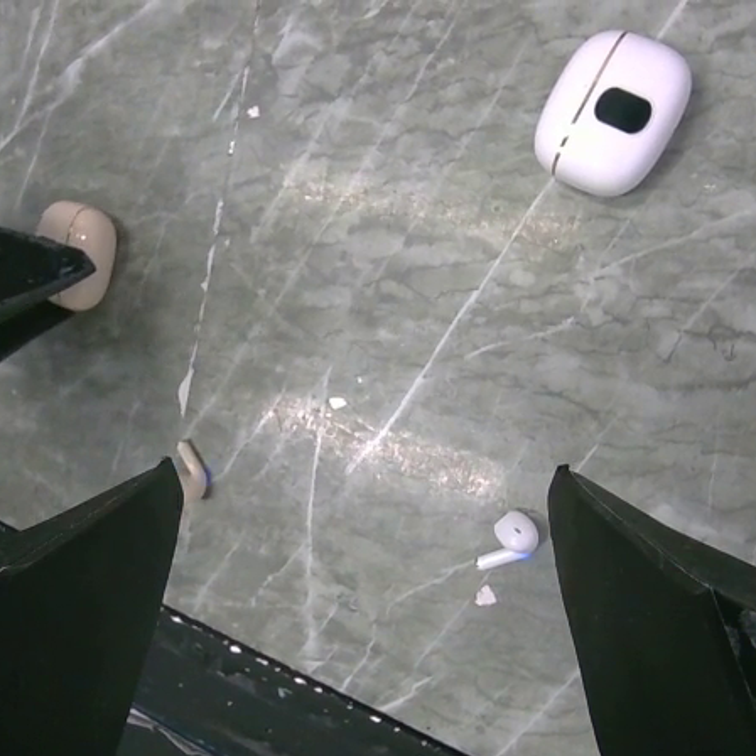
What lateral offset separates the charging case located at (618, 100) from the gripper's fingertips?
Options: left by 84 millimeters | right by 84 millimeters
right by 84 millimeters
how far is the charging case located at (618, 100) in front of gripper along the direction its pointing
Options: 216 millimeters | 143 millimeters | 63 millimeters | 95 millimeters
143 millimeters
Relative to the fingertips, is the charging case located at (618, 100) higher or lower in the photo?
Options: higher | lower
higher
